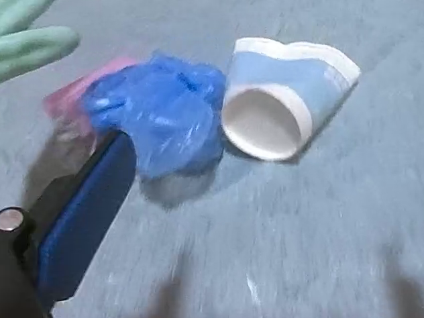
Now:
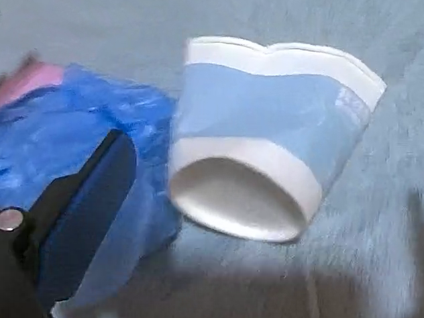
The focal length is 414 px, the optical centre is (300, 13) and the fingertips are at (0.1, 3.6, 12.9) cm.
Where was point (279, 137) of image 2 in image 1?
[291, 85]
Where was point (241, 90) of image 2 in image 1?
[268, 66]
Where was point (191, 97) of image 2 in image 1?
[237, 69]
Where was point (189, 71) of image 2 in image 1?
[236, 55]
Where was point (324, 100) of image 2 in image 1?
[318, 72]
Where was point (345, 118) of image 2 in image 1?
[330, 84]
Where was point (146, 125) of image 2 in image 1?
[208, 86]
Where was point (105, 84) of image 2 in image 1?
[181, 61]
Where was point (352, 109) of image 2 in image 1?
[335, 79]
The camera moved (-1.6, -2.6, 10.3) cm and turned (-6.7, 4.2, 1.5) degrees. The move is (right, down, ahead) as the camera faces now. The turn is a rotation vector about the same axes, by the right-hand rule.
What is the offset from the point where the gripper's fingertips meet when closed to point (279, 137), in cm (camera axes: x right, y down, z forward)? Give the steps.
Match in image 1: (291, 85)
Lens distortion: small
Without the rotation = (291, 85) rotated by (6.7, -4.2, -1.5) degrees = (262, 37)
Parallax in y = 37 − 137 = -100 px
Pixels from centre = 37 − 13 = 24 px
Depth = (focal length × move down − pixels from centre × move ahead) / parallax = (414 × (-2.6) − 24 × 10.3) / (-100) = (-1076.4 − 247.2) / (-100) = -1323.6 / (-100) = 13.2 cm
Right of the camera = (x − centre x) × depth / focal length = (279 − 300) × 13.2 / 414 = -0.7 cm
Down from the camera = (y − centre y) × depth / focal length = (137 − 13) × 13.2 / 414 = 4.0 cm
Offset = (right, down, depth) − fingertips = (-0.7, 4.0, 13.2) − (0.1, 3.6, 12.9) = (-0.8, 0.4, 0.3) cm
Between the fingers? yes
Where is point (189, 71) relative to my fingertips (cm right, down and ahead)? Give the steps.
Match in image 1: (236, 55)
Lens distortion: small
Without the rotation = (236, 55) rotated by (6.7, -4.2, -1.5) degrees = (205, 9)
Parallax in y = 9 − 71 = -62 px
Pixels from centre = 9 − 13 = -4 px
Depth = (focal length × move down − pixels from centre × move ahead) / parallax = (414 × (-2.6) − (-4) × 10.3) / (-62) = (-1076.4 − (-41.2)) / (-62) = -1035.2 / (-62) = 16.7 cm
Right of the camera ≈ -4.7 cm
Down from the camera ≈ 2.4 cm
Offset = (right, down, depth) − fingertips = (-4.7, 2.4, 16.7) − (0.1, 3.6, 12.9) = (-4.8, -1.2, 3.8) cm
Between the fingers? no
